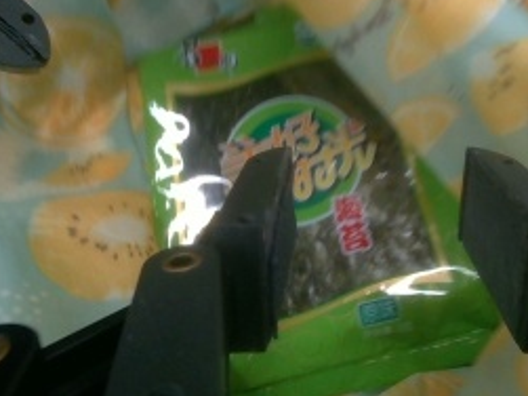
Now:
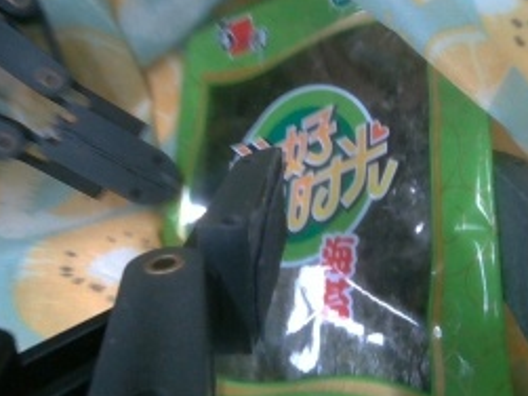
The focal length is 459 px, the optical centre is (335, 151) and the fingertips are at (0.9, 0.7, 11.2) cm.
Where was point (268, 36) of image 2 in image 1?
[237, 59]
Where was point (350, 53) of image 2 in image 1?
[318, 75]
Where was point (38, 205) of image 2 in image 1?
[30, 175]
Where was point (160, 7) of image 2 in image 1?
[156, 18]
